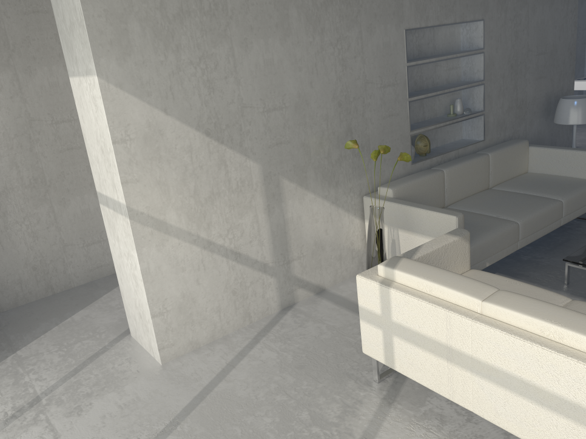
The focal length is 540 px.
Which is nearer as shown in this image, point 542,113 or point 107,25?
point 107,25

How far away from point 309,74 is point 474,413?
84.3 inches

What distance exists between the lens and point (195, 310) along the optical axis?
320 cm

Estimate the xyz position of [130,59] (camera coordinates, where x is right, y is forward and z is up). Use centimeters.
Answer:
(-81, 269, 81)

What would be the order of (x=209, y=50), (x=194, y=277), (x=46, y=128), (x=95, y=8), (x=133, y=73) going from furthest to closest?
1. (x=46, y=128)
2. (x=194, y=277)
3. (x=209, y=50)
4. (x=133, y=73)
5. (x=95, y=8)

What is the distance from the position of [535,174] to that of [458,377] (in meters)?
2.90

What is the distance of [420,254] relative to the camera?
275 centimetres

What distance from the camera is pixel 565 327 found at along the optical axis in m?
1.86

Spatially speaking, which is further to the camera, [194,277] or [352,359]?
[194,277]

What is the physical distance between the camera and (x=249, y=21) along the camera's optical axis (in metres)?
3.06

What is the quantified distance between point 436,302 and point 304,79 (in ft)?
5.69

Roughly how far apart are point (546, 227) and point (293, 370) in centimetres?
219

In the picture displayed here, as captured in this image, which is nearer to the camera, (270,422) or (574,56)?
(270,422)

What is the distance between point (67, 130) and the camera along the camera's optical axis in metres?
4.12

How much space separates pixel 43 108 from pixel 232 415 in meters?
2.73

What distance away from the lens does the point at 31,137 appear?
3981 mm

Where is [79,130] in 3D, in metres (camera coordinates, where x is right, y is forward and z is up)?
(-1.66, 4.18, 0.70)

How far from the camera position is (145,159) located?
2.84 m

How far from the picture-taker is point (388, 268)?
250 cm

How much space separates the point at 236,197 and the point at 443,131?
2.22 meters

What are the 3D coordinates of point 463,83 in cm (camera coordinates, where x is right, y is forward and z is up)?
(140, 444, 112)

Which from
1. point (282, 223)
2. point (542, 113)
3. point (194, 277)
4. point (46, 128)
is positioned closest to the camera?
point (194, 277)

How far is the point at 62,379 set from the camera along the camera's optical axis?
3.11m
